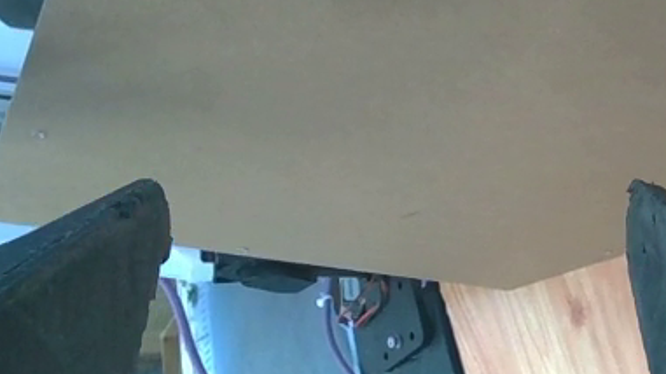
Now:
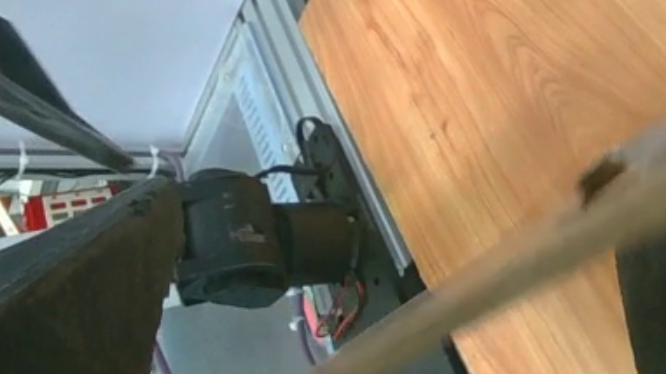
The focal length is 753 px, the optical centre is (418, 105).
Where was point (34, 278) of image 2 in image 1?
on the gripper
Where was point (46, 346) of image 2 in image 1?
on the gripper
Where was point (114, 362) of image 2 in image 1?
on the gripper
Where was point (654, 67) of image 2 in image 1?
out of view
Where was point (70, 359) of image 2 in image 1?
on the gripper
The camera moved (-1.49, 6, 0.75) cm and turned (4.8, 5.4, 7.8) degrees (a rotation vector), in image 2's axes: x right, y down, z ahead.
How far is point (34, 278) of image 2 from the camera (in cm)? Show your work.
In image 1: it moves with the camera, so can't triangulate
Depth by eye ~ 9.4 cm
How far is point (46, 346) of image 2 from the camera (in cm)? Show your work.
In image 1: it moves with the camera, so can't triangulate
Depth by eye ~ 9.7 cm
